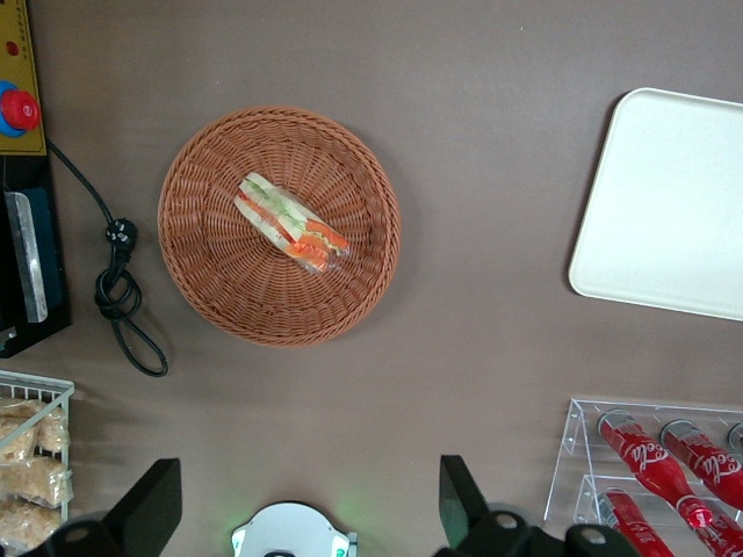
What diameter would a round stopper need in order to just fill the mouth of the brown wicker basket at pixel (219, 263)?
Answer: 274 mm
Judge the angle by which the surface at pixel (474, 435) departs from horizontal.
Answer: 0 deg
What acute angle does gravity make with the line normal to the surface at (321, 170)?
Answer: 4 deg
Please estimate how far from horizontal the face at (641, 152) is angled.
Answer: 0 deg
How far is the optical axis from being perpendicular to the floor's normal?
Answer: 75 deg
